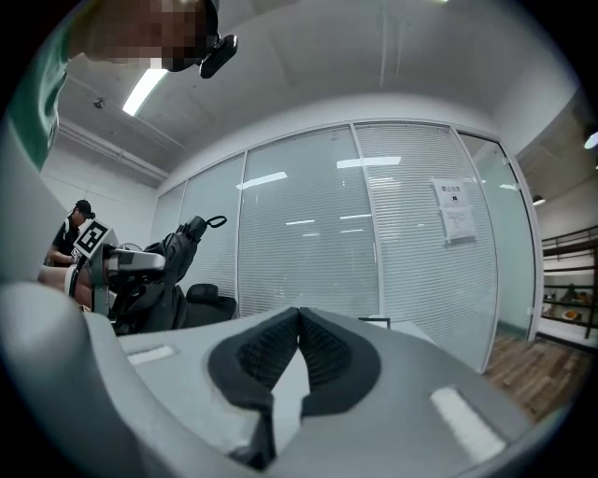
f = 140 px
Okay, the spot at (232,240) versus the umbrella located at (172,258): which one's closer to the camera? That's the umbrella located at (172,258).
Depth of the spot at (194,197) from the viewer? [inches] It's 58.8 inches away.
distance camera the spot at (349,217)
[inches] That's 37.2 inches.
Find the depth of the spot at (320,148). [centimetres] Depth: 110.4 centimetres.
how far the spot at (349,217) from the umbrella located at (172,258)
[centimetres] Just about 96.1 centimetres.
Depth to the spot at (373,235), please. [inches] Depth: 34.8 inches.
